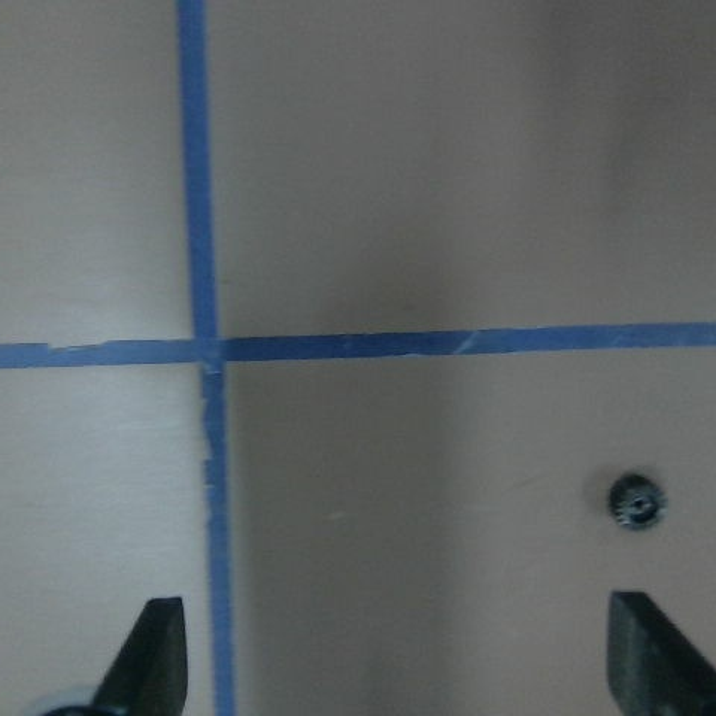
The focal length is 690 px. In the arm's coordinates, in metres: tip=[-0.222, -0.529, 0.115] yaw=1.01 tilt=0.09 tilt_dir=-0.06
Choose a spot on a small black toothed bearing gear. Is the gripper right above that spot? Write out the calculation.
Small black toothed bearing gear: pixel (637, 500)
Spot straight below the gripper: (356, 438)
Gap right in the image ≈ 0.120 m
Gap up in the image ≈ -0.032 m
Image right, in the arm's axes = (cos(yaw), sin(yaw)) = (cos(1.01), sin(1.01)) = (0.532, 0.847)
Image up, in the arm's axes = (-sin(yaw), cos(yaw)) = (-0.847, 0.532)
Move = gap right × image right + gap up × image up = 0.120 × (0.532, 0.847) + (-0.032) × (-0.847, 0.532) = (0.091, 0.085) m
New position = tip + move = (-0.222, -0.529) + (0.091, 0.085) = (-0.131, -0.444) m
Distance to move = √(0.091² + 0.085²) = 0.125 m
Lined up (within 0.02 m)? 0.125 ≥ 0.02, so no
